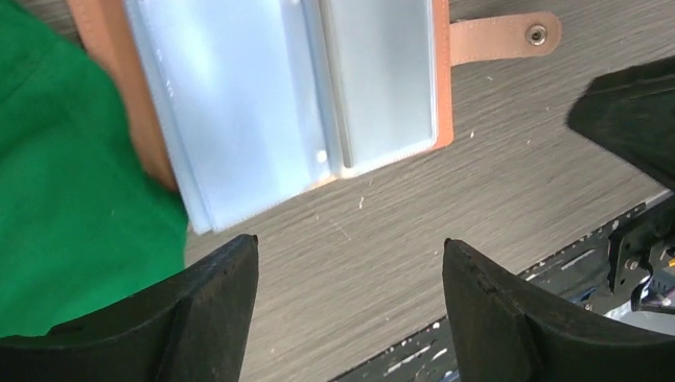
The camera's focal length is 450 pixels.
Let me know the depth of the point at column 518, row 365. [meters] 0.079
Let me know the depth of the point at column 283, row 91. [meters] 0.193
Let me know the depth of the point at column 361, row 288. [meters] 0.271
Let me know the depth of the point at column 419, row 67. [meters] 0.220
